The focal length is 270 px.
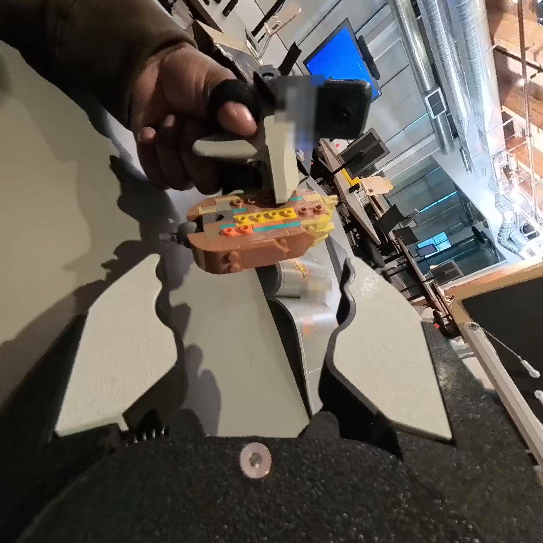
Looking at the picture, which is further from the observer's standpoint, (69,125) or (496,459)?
(69,125)

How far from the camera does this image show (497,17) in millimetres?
3996

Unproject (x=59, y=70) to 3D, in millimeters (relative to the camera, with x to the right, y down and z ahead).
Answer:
(-186, -175, 224)

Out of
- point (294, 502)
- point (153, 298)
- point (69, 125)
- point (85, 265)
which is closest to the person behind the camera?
point (294, 502)

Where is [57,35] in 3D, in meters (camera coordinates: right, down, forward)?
(-0.161, -0.176, 0.192)

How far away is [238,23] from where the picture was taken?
1.95m

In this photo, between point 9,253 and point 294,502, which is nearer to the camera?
point 294,502

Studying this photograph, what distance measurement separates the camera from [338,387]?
71 mm

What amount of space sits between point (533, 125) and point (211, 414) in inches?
246.21

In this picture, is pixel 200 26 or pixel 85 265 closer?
pixel 85 265

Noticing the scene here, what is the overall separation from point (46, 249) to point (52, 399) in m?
0.13

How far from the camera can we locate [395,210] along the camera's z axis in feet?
12.45

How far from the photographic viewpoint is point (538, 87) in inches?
156.40

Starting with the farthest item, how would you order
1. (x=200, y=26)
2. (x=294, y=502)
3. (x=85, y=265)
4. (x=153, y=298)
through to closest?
(x=200, y=26)
(x=85, y=265)
(x=153, y=298)
(x=294, y=502)

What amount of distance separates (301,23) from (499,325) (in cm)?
647.8

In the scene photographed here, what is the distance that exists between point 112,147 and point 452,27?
587.7 cm

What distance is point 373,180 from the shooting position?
310.2 cm

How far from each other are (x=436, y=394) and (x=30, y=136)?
259 mm

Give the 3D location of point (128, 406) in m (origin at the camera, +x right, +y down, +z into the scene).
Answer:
(-0.033, 0.031, 0.060)

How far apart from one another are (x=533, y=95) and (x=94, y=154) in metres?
6.03

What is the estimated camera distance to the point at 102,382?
0.211 feet

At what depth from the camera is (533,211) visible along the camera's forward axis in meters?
5.23

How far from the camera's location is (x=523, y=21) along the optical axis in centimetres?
356.3
